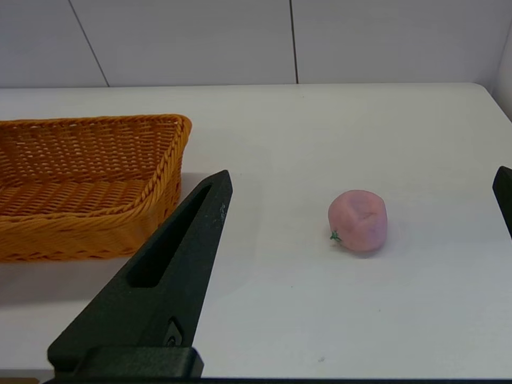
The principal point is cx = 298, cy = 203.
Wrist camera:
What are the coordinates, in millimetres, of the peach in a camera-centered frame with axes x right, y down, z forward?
(63, 11, 372)

